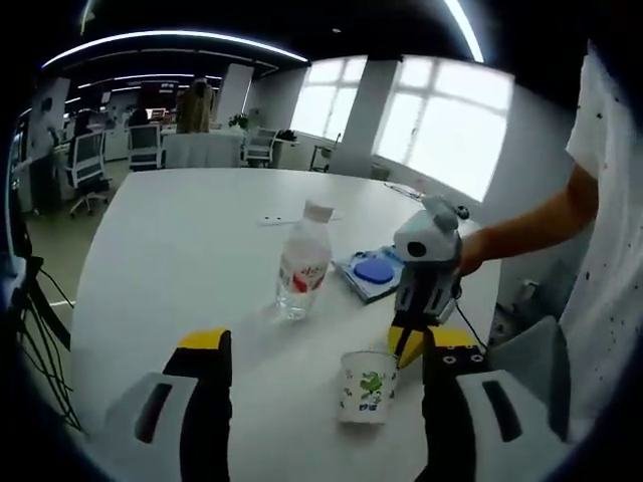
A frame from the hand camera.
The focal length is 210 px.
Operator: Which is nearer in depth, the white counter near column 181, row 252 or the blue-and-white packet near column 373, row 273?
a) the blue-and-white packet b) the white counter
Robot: b)
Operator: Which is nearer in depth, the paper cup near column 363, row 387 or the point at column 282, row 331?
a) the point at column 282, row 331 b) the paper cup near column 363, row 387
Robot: b)
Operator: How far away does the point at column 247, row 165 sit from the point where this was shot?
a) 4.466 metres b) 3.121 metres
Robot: b)
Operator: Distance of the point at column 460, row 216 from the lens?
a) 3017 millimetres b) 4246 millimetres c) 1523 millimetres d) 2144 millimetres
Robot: c)
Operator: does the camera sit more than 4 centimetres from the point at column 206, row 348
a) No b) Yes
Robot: b)
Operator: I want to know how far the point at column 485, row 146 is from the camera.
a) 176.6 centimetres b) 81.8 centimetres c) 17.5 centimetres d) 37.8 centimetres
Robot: a)
